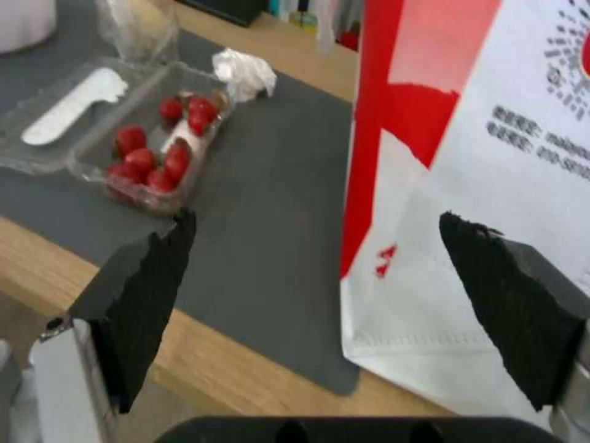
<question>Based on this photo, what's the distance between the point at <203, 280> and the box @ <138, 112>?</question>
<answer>approximately 19.3 cm</answer>
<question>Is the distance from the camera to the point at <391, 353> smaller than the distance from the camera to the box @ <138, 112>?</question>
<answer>yes</answer>
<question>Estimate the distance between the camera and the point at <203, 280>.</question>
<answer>approximately 25.2 cm</answer>
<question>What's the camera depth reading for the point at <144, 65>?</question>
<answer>approximately 42.4 cm</answer>
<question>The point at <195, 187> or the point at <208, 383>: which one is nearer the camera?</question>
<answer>the point at <208, 383></answer>
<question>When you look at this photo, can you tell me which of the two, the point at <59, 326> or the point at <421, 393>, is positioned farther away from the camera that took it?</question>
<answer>the point at <421, 393></answer>
